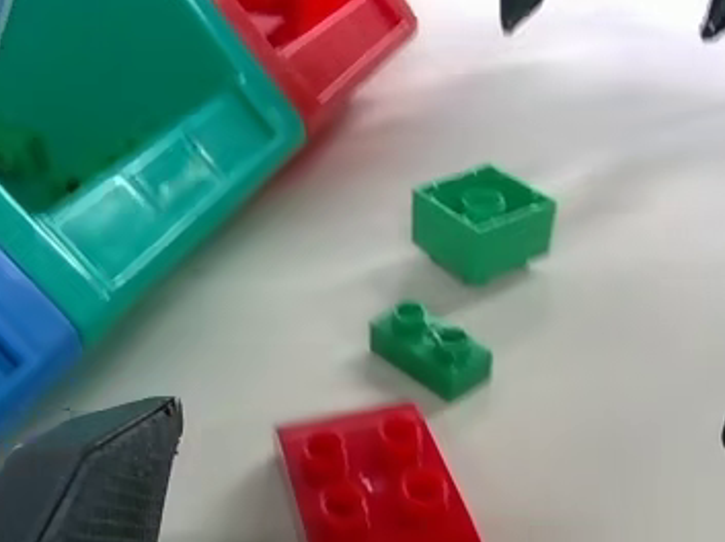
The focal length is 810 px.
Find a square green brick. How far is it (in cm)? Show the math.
Position in the image: (432, 352)
Edge pixels: (380, 316), (481, 382)
Size in the image = √((481 − 380)² + (382 − 316)²) = 121 px
Real size ≈ 3.3 cm
Distance = focal length × real size / size in the image = 810 × 3.3 / 121 = 22.1 cm
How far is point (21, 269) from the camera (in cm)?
16.7
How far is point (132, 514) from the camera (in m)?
0.086
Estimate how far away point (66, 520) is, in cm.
6.9
